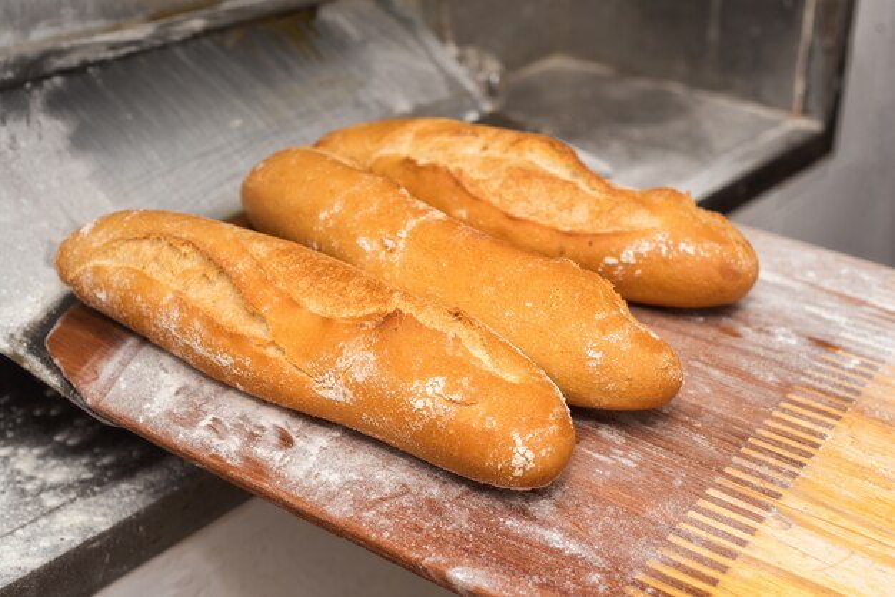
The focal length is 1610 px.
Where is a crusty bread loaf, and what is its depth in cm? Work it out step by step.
Position in the image: (326, 340)
Edge pixels: (69, 237), (571, 443)
Apparent size = sqrt((571 - 69)**2 + (443 - 237)**2) = 543 px
True size ~ 29.0 cm
Distance = focal length * true size / apparent size = 1610 * 29.0 / 543 = 86.0 cm
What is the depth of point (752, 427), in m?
0.87
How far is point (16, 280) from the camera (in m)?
0.96
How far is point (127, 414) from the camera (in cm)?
88.2
